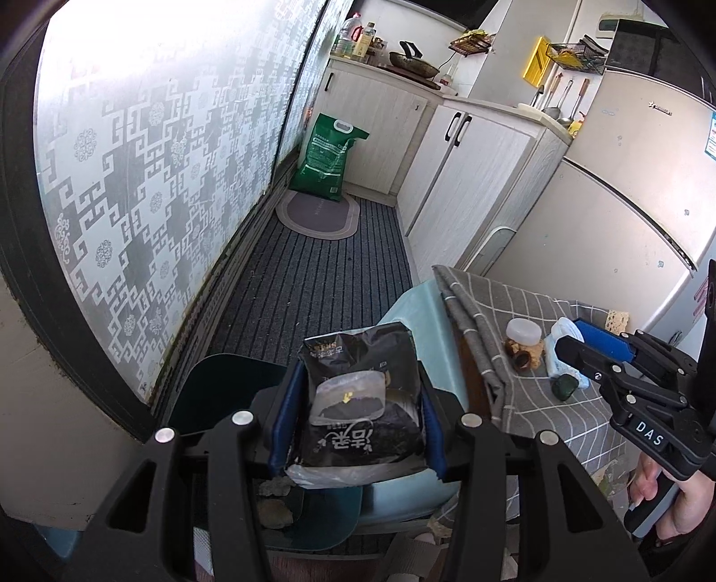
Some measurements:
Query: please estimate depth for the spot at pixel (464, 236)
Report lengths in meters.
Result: 0.706 meters.
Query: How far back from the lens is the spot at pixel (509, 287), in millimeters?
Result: 295 millimeters.
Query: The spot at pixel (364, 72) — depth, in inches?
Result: 39.0 inches.
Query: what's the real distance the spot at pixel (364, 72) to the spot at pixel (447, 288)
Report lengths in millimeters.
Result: 1302 millimeters.
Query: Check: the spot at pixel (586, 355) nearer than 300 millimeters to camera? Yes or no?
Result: Yes.
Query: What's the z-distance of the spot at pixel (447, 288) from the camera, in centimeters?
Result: 24.3 centimeters.
